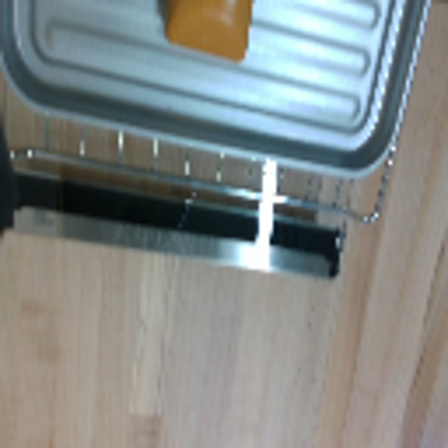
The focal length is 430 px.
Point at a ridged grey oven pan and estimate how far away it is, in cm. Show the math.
Position in the image: (323, 85)
Edge pixels: (19, 87), (407, 87)
Apparent size = 407 - 19 = 388 px
Actual size ≈ 28.3 cm
Depth = focal length · actual size / apparent size = 430 · 28.3 / 388 = 31.4 cm
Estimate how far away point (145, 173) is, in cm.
36.8
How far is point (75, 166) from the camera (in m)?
0.368
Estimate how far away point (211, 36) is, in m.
0.256
